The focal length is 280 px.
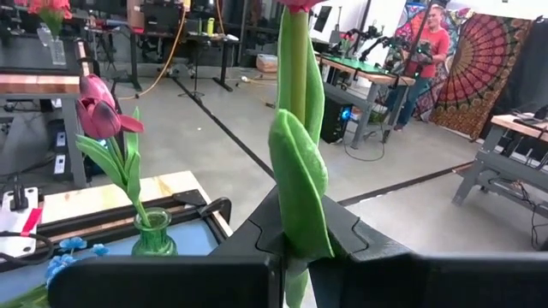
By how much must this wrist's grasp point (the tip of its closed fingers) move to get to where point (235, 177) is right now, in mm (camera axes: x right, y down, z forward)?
(-311, 196, 2147)

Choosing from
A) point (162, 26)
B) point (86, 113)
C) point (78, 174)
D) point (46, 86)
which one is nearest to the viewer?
point (86, 113)

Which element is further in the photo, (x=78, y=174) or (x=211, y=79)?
(x=211, y=79)

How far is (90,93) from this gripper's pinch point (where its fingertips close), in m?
0.262

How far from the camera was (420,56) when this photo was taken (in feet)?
10.903

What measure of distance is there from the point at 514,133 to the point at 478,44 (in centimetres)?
243.6

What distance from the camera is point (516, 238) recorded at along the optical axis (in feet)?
7.042

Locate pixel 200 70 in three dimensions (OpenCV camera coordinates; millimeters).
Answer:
(-1184, -1334, 4614)

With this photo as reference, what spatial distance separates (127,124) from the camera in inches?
11.75

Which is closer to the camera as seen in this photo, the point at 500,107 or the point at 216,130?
the point at 216,130

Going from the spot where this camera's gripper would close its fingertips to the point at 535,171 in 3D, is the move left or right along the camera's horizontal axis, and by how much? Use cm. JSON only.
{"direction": "right", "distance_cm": 195.8}

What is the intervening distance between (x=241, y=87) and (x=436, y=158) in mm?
2988

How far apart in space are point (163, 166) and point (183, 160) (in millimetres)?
185

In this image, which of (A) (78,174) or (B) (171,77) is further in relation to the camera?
(B) (171,77)

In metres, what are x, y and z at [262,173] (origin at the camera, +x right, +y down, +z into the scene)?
(-0.083, 0.189, 2.380)

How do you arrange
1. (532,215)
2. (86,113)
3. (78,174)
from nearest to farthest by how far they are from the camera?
(86,113) < (78,174) < (532,215)

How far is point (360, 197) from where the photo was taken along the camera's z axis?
2.322m

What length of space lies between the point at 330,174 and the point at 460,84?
9.987ft

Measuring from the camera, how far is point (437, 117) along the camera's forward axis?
4462mm

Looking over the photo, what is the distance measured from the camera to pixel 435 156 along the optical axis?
337.2 cm

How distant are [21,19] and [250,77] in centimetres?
351.9

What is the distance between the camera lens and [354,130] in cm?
342.4

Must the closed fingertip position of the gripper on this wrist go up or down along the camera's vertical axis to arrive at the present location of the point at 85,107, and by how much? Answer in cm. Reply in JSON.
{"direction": "up", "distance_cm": 5.9}

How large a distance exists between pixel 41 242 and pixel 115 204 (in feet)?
0.444

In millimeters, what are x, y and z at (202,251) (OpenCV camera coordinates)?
(-129, 187, 514)

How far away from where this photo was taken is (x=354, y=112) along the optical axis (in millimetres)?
3306

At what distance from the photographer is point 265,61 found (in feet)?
17.979
